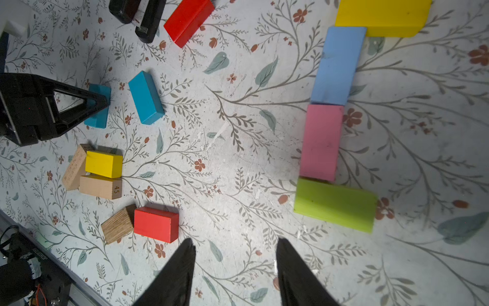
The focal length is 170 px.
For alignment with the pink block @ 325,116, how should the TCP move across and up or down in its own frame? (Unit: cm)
The sideways and vertical offset from the gripper's axis to the pink block @ 325,116 is 7.5 cm to the right and 4.6 cm up.
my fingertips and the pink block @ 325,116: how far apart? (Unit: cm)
About 12.1 cm straight-line.
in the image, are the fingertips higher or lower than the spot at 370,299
In the image, the fingertips appear higher than the spot at 370,299.
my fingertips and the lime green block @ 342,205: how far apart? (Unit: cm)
About 10.0 cm straight-line.
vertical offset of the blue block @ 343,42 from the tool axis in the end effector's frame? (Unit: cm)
The gripper's vertical error to the blue block @ 343,42, expressed in its own frame, is 9.9 cm up.
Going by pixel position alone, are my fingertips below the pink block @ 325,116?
Yes.
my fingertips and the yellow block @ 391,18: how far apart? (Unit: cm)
About 19.2 cm straight-line.
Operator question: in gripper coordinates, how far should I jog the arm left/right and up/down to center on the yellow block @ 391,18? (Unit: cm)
The gripper should go 11.9 cm to the right and 11.4 cm up.
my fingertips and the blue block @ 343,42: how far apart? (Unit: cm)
About 16.9 cm straight-line.
